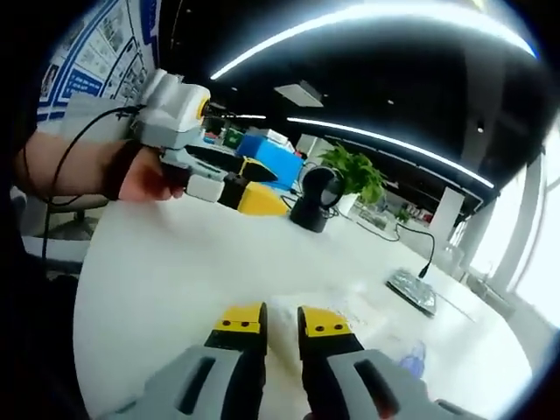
**Question:** Along the viewing direction, how far away is the table seen at 166,280, in cm?
**Answer:** It's roughly 11 cm from the lens.

**Question:** i need the depth for the spot at 293,91
[cm]
**Answer:** I'd estimate 350 cm.

**Question:** Which is farther away in this picture, the spot at 141,230 or the spot at 278,103?
**Answer:** Probably the spot at 278,103.

**Question:** Between the spot at 302,116 and the spot at 336,181, what's closest to the camera?
**Answer:** The spot at 336,181.

